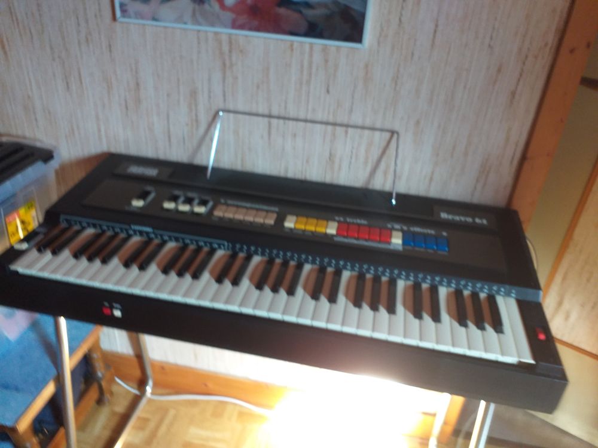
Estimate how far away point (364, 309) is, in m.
0.765
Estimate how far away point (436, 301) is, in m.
0.767
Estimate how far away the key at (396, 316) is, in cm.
76.5
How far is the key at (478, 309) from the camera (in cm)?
75.2
